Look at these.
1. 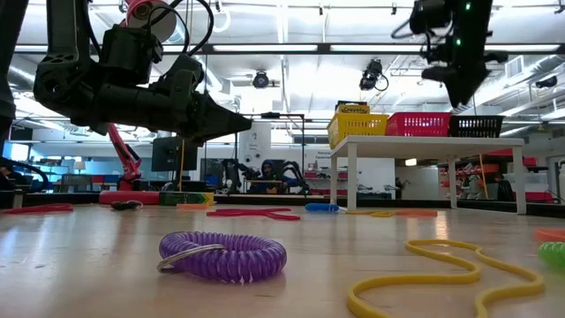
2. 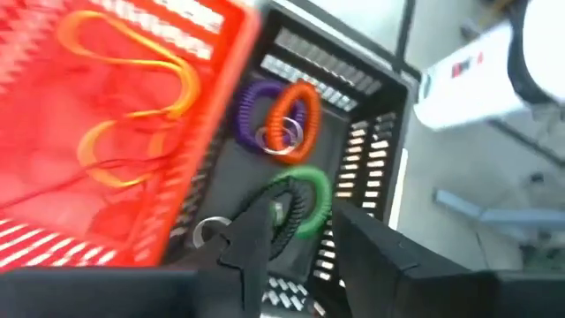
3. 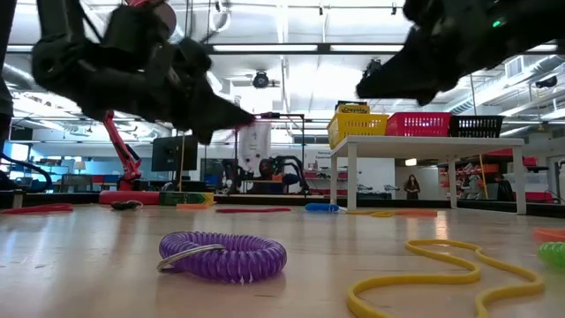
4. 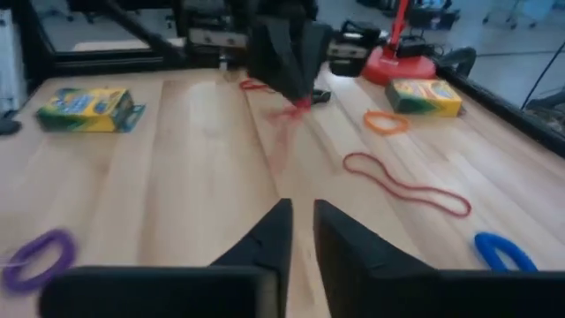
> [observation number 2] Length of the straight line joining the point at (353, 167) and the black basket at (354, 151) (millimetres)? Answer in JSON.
{"estimate_mm": 13}
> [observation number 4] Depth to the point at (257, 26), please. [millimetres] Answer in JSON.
{"estimate_mm": 231}
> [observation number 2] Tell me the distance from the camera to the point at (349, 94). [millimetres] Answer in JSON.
{"estimate_mm": 203}
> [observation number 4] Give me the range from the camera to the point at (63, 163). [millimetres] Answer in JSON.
{"estimate_mm": 334}
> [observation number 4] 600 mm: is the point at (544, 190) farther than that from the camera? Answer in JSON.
{"estimate": false}
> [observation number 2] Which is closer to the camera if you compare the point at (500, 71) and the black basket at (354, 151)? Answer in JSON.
{"estimate": "black basket at (354, 151)"}
